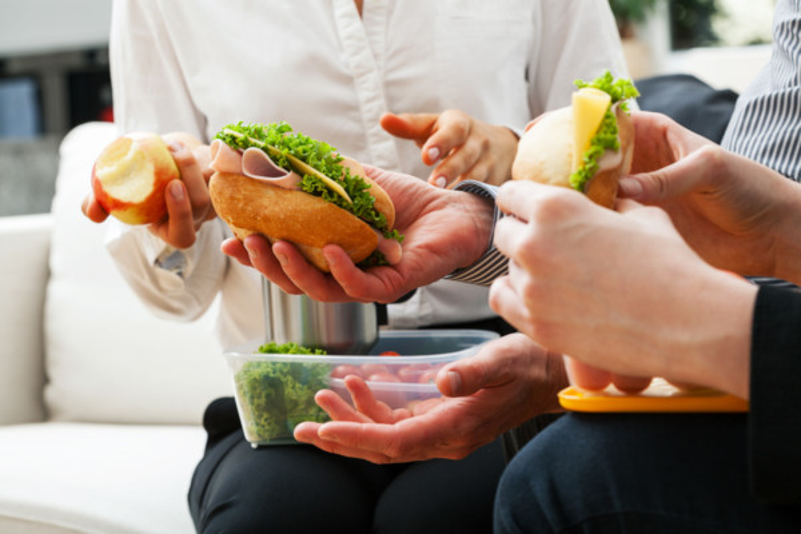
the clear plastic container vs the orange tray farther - The clear plastic container.
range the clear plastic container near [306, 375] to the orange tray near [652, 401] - 338 mm.
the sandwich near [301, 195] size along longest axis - 142 mm.
